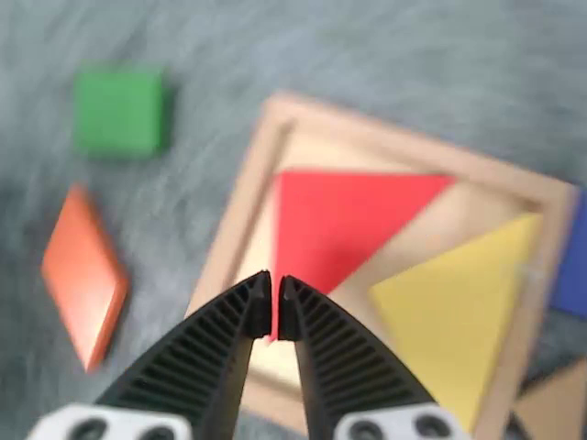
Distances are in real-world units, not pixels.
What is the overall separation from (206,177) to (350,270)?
7.2 cm

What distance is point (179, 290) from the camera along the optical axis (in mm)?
172

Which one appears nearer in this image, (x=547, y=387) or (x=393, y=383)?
(x=393, y=383)

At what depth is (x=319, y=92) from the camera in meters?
0.18

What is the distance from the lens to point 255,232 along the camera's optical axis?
17.1cm

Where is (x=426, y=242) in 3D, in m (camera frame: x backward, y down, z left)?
(-0.164, 0.009, -0.049)

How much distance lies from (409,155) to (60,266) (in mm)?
146

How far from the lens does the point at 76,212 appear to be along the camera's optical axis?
16.9cm

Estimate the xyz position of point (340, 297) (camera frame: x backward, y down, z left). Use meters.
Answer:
(-0.164, 0.031, -0.015)

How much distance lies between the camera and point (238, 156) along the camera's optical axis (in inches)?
6.95

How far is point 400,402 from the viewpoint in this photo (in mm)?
80

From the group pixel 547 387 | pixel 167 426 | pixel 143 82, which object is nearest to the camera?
pixel 167 426

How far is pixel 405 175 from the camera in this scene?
0.17m

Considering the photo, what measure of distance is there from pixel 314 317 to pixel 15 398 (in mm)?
144

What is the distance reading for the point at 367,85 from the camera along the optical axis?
17.6 centimetres

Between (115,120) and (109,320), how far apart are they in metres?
0.08

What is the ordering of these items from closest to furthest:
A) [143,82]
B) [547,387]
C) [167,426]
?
[167,426] < [547,387] < [143,82]

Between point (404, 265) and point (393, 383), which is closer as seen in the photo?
point (393, 383)

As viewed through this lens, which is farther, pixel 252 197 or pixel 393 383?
pixel 252 197

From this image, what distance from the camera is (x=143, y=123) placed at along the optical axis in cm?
17.1

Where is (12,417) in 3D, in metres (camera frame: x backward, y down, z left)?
(-0.169, 0.082, 0.120)

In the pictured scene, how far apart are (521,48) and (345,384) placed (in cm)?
15.9

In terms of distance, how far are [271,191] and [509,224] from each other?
9.4cm
